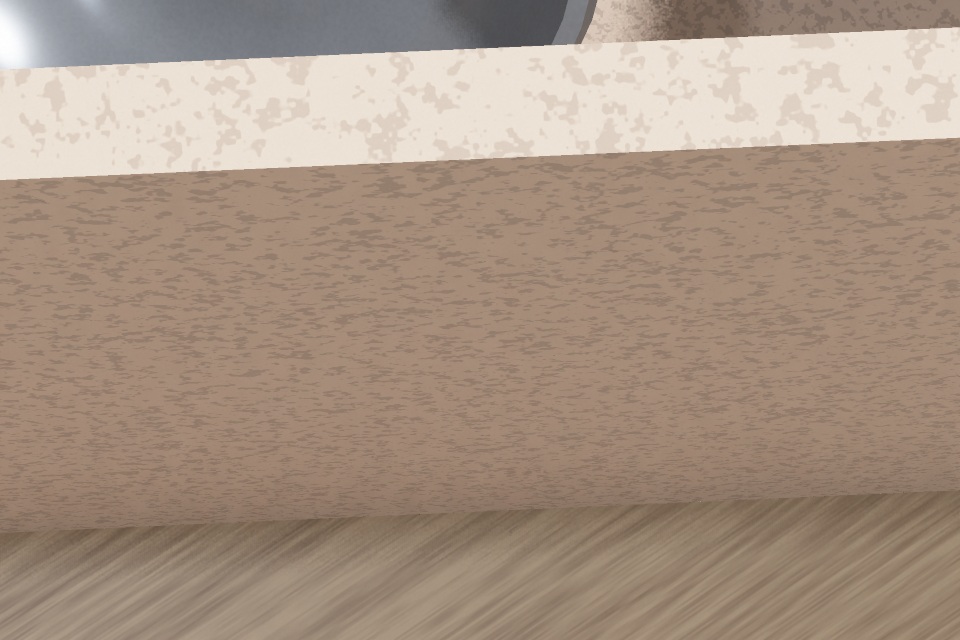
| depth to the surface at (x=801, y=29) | 43.8 cm |
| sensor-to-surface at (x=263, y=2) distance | 38.4 cm |
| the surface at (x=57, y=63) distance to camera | 39.2 cm |
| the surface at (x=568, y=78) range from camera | 20.8 cm |
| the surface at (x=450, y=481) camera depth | 38.6 cm |
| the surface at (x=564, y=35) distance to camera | 32.5 cm |
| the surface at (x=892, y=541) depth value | 42.0 cm |
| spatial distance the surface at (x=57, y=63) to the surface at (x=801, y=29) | 13.9 cm |
